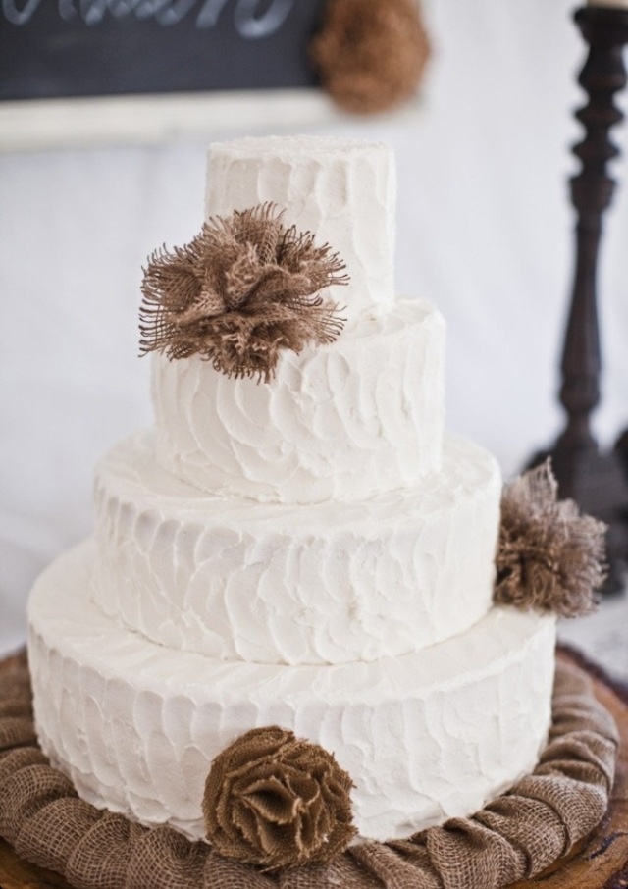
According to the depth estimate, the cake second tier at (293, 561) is 1.09 meters from the camera.
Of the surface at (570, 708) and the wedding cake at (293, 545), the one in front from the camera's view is the wedding cake at (293, 545).
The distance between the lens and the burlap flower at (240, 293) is 1.06 meters.
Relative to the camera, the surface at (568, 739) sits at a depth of 1.22 meters.
